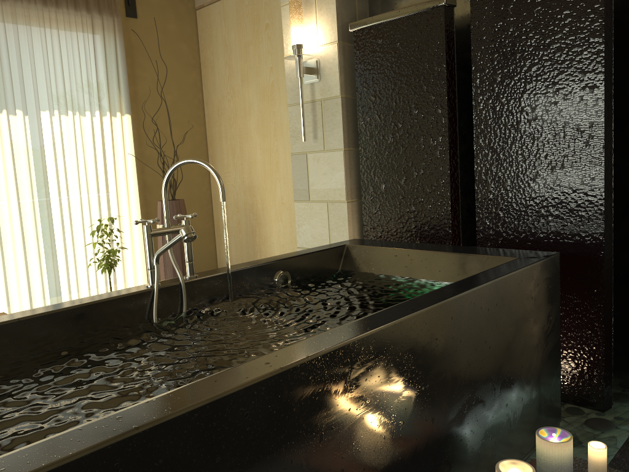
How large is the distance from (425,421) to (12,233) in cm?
318

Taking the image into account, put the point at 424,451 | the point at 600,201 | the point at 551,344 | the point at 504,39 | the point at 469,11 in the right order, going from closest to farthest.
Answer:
the point at 424,451 < the point at 551,344 < the point at 600,201 < the point at 504,39 < the point at 469,11

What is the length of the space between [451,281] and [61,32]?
322 cm

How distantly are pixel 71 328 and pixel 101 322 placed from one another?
10 centimetres

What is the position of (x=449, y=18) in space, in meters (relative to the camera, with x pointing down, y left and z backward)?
(-1.04, -0.67, -2.70)

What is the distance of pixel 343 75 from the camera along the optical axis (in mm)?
3195

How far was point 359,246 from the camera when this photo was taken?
8.75 ft

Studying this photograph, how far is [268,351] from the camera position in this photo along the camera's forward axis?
1563 millimetres

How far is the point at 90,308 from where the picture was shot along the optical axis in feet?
5.94

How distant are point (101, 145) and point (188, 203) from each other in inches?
34.2

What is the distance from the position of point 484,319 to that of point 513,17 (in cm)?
147

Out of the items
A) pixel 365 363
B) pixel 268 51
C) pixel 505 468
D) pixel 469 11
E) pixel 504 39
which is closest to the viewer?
pixel 365 363

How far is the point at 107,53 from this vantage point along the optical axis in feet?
13.2

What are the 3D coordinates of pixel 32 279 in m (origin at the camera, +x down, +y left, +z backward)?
(0.35, 1.92, -3.71)

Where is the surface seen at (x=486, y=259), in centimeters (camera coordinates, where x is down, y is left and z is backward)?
(13, -69, -219)

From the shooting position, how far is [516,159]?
2.52m

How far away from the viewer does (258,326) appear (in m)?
1.80

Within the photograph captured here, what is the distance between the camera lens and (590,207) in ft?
7.61

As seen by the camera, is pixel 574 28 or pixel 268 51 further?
pixel 268 51

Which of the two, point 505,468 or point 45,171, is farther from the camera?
point 45,171

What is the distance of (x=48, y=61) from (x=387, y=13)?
237 cm

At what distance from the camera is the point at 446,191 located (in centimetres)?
279

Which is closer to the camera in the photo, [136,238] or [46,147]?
[46,147]
